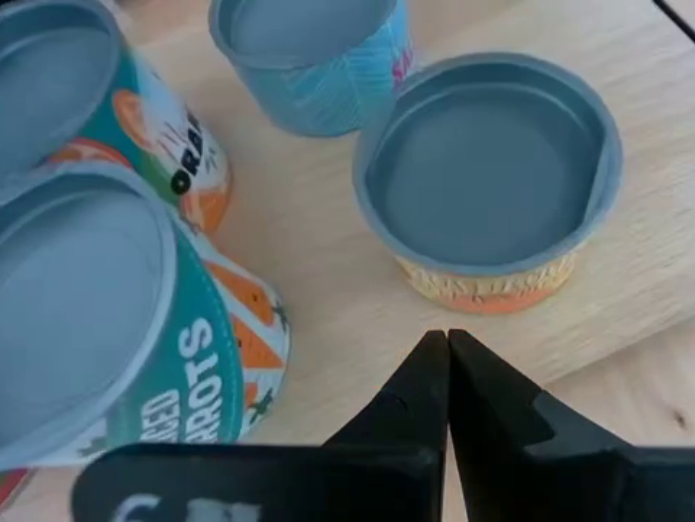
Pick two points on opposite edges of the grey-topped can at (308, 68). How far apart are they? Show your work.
Physical size ≈ 5.8 cm
Opposite edges: (235, 68), (410, 68)
Size in the image = 410 − 235 = 175 px
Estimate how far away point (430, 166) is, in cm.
12.4
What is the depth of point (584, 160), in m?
0.116
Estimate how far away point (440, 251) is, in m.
0.116
